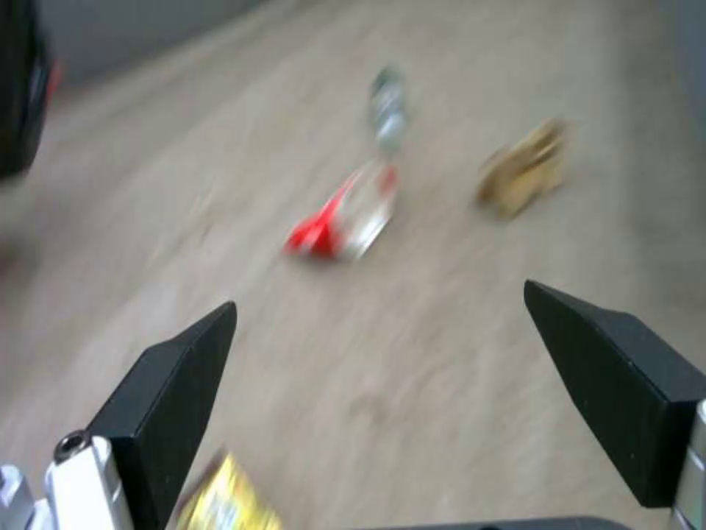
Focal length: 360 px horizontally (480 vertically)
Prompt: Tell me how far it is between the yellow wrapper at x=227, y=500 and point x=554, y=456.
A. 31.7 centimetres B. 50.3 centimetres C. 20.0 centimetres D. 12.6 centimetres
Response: A

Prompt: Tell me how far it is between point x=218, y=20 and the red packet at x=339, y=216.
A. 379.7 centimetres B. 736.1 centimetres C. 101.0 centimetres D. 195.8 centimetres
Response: C

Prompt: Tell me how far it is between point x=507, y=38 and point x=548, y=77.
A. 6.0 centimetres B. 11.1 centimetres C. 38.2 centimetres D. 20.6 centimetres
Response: D

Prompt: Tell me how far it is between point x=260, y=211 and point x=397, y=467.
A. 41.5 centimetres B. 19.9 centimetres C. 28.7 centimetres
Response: A

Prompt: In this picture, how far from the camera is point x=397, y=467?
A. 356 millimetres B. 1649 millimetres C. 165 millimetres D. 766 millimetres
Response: A

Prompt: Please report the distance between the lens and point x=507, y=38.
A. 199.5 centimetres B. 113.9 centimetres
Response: B

